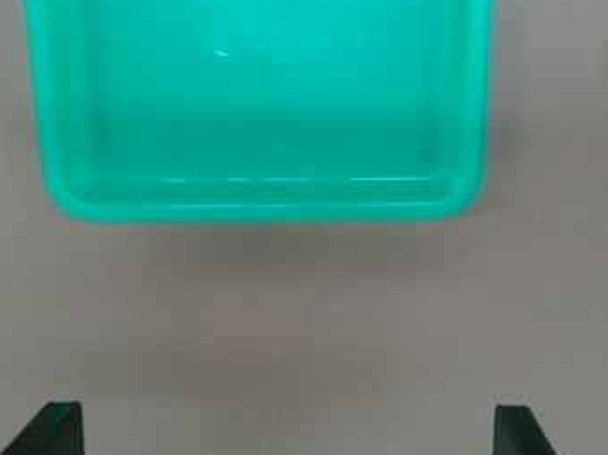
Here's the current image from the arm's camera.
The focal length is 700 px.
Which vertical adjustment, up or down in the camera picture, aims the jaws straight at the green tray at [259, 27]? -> up
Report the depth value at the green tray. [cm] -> 52.9 cm
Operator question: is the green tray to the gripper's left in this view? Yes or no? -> yes
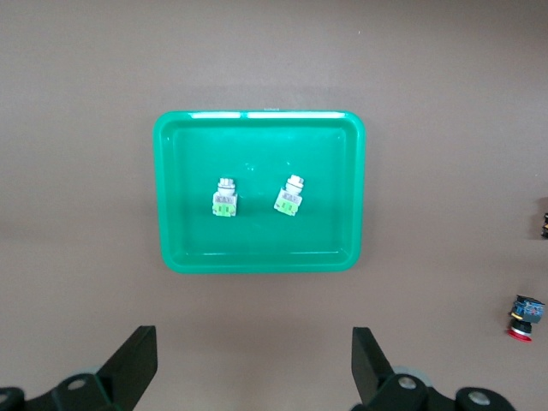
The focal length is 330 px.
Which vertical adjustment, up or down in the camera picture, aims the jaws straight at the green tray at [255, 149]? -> up
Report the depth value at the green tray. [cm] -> 54.9 cm
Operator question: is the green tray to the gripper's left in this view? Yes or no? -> yes
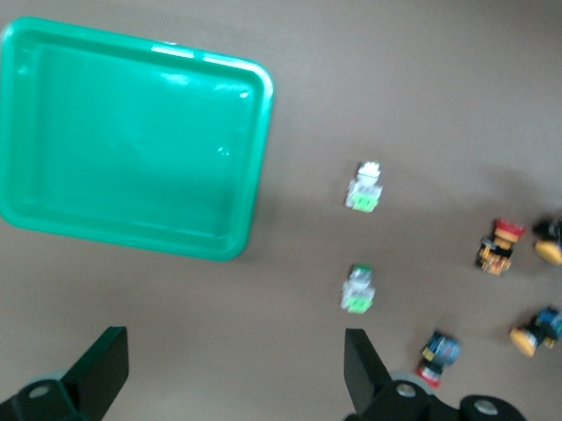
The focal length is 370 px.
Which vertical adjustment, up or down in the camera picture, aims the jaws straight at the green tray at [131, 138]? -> up
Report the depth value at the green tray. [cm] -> 49.1 cm
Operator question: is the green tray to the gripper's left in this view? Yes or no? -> yes
